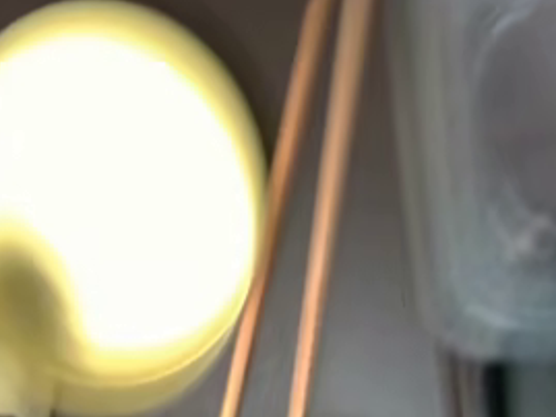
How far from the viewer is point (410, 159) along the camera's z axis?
0.283m

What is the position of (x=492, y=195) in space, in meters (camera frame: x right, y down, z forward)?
(0.088, -0.005, 0.273)

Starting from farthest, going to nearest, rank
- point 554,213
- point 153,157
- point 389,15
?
point 153,157
point 389,15
point 554,213

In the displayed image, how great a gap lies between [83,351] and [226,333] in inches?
3.21

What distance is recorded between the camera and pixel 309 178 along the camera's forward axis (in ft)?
0.981

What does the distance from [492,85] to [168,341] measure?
189 mm

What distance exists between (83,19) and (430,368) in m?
0.234

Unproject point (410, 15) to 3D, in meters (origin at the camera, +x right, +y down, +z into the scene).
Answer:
(0.056, -0.081, 0.282)

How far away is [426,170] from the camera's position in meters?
0.281

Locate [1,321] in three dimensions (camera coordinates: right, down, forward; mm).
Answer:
(-149, 61, 361)

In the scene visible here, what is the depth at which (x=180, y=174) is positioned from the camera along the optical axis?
1.038 feet

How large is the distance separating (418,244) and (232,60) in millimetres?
118

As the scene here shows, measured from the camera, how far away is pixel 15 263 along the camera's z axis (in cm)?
35.5

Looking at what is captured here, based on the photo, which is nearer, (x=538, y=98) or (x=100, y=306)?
(x=538, y=98)

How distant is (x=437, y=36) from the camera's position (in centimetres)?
27.9

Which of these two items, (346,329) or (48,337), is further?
(48,337)

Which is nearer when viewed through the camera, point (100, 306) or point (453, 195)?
point (453, 195)

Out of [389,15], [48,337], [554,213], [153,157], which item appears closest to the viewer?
[554,213]

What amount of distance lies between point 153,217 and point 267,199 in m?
0.058

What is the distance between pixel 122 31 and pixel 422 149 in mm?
155

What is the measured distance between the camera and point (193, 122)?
31.5 cm

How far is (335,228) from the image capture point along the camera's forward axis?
0.296 m

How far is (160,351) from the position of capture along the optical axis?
328mm
